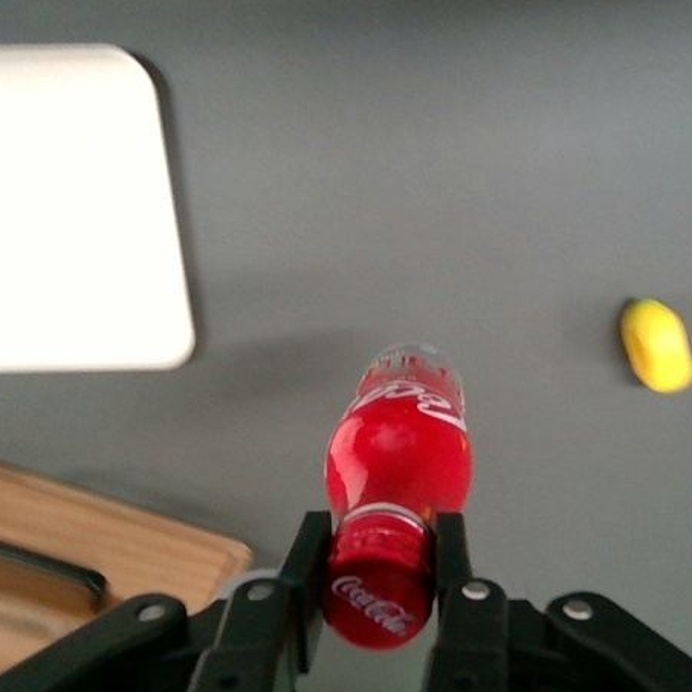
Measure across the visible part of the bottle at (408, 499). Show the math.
True size: about 4.1 cm
Edges: (329, 499), (466, 499)
Size in the image = 466 - 329 = 137 px
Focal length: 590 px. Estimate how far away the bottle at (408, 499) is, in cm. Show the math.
Depth = focal length * true size / size in the image = 590 * 4.1 / 137 = 17.7 cm
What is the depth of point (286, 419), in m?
0.561
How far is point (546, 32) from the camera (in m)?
0.451
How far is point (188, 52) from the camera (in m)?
0.454
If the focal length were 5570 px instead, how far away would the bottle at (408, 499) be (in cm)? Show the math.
Depth = focal length * true size / size in the image = 5570 * 4.1 / 137 = 166.7 cm
